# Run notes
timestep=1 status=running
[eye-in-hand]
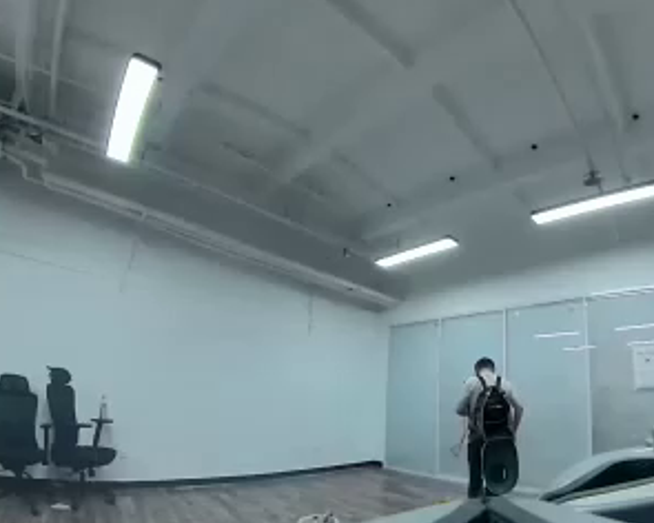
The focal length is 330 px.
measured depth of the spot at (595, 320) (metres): 2.87
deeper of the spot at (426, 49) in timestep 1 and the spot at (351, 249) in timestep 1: spot at (351, 249) in timestep 1
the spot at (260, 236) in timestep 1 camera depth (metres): 4.56
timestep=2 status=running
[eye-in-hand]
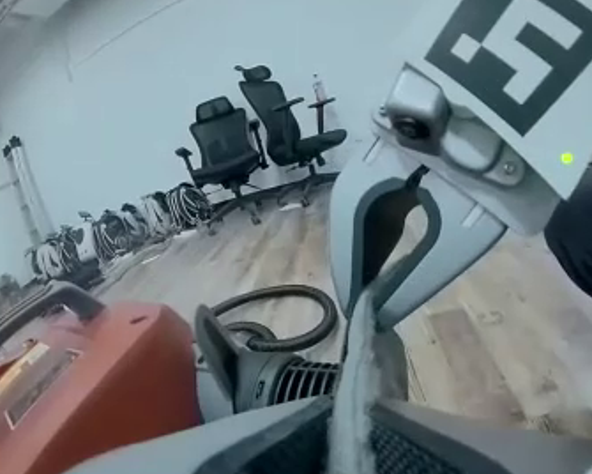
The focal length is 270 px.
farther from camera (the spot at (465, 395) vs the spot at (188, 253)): spot at (188, 253)
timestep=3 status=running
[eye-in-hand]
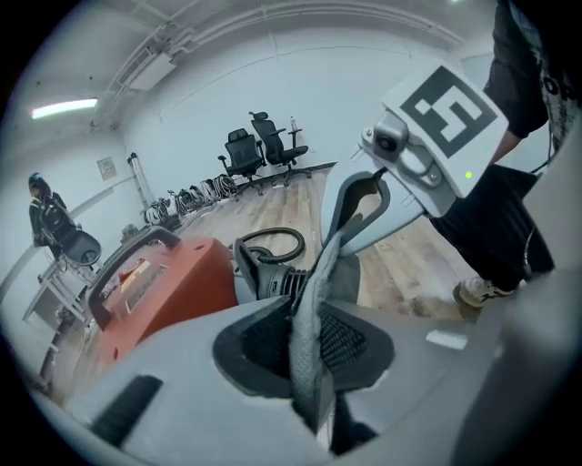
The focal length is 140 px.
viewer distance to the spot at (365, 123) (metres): 1.90
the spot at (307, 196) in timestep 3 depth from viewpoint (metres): 1.40
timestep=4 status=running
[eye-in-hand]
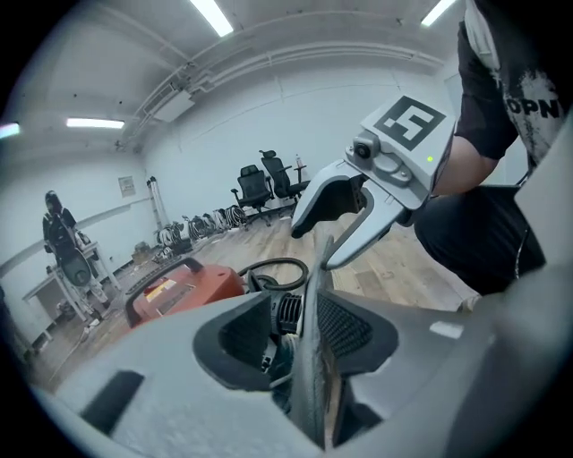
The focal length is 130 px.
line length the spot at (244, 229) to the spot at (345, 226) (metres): 1.62
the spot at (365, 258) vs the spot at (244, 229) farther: spot at (244, 229)
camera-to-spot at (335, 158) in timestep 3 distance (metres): 2.31
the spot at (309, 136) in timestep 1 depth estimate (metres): 3.96
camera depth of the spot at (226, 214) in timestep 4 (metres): 2.58
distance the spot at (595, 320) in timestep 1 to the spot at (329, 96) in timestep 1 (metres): 3.75
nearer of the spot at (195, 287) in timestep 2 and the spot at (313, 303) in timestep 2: spot at (313, 303) in timestep 2
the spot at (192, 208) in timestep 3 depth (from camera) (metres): 2.25
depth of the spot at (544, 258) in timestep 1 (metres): 3.70
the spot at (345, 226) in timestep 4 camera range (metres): 1.28
